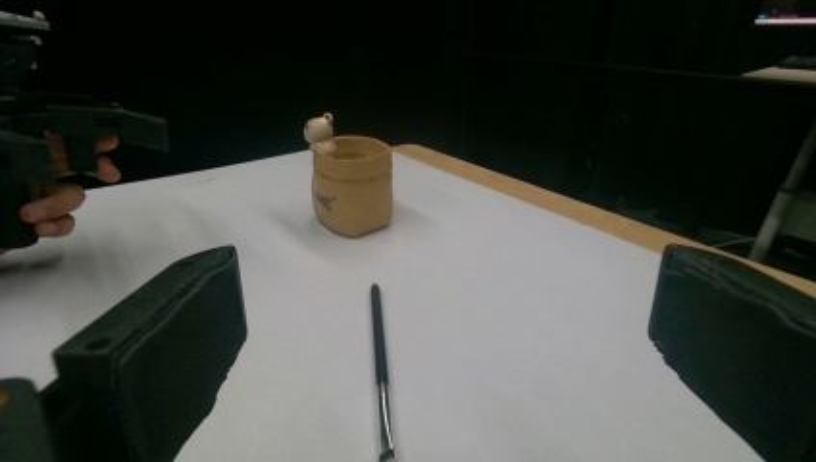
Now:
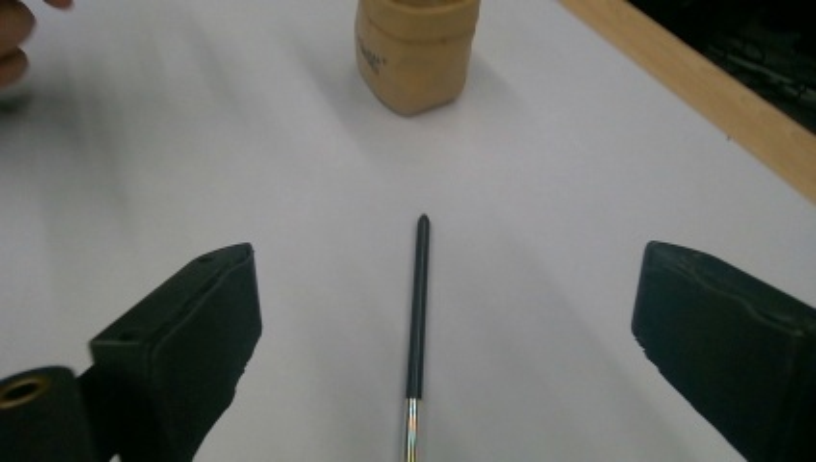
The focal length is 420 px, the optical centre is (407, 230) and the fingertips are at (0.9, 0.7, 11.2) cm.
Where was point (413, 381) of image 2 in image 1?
[381, 372]
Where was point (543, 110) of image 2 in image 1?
[453, 225]
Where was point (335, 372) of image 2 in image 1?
[316, 381]
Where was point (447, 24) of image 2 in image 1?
[372, 167]
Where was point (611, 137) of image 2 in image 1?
[505, 233]
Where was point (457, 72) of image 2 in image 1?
[385, 201]
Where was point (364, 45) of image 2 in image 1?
[319, 193]
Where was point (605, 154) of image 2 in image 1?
[503, 242]
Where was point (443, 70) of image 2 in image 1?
[375, 200]
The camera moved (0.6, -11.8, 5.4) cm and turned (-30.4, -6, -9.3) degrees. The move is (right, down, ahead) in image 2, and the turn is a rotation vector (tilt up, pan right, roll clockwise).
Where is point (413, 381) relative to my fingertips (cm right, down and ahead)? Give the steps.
Same point in image 1: (381, 372)
Lens distortion: small
Without the rotation = (381, 372) rotated by (30.4, 6, 9.3) degrees = (422, 141)
Shift in y = 141 − 381 = -240 px
Pixels from centre = 141 − 230 = -89 px
Depth = (focal length × move down − pixels from centre × move ahead) / shift = (420 × (-11.8) − (-89) × 5.4) / (-240) = (-4956 − (-480.6)) / (-240) = -4475.4 / (-240) = 18.6 cm
Right of the camera = (x − centre x) × depth / focal length = (413 − 407) × 18.6 / 420 = 0.3 cm
Down from the camera = (y − centre y) × depth / focal length = (381 − 230) × 18.6 / 420 = 6.7 cm
From the fingertips = (right, down, depth) − fingertips = (0.3, 6.7, 18.6) − (0.9, 0.7, 11.2) = (-0.6, 6.0, 7.4) cm
Would the fingertips close on that exact spot? no
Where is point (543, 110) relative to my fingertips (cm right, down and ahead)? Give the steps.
Same point in image 1: (453, 225)
Lens distortion: small
Without the rotation = (453, 225) rotated by (30.4, 6, 9.3) degrees = (531, -11)
Shift in y = -11 − 110 = -121 px
Pixels from centre = -11 − 230 = -241 px
Depth = (focal length × move down − pixels from centre × move ahead) / shift = (420 × (-11.8) − (-241) × 5.4) / (-121) = (-4956 − (-1301.4)) / (-121) = -3654.6 / (-121) = 30.2 cm
Right of the camera = (x − centre x) × depth / focal length = (543 − 407) × 30.2 / 420 = 9.8 cm
Down from the camera = (y − centre y) × depth / focal length = (110 − 230) × 30.2 / 420 = -8.6 cm
From the fingertips = (right, down, depth) − fingertips = (9.8, -8.6, 30.2) − (0.9, 0.7, 11.2) = (8.9, -9.3, 19.0) cm
Would the fingertips close on that exact spot? no
